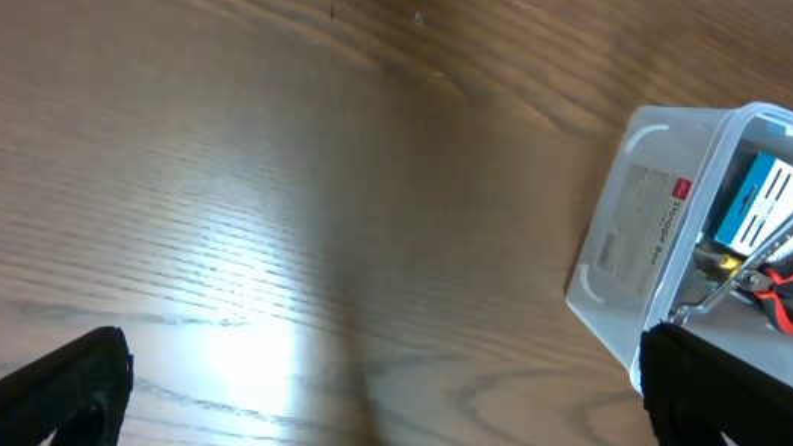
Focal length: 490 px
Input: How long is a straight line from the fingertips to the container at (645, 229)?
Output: 10.4 inches.
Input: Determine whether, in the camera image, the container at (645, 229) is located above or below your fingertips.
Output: Above.
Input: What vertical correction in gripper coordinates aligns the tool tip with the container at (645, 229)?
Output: 3.8 inches down.
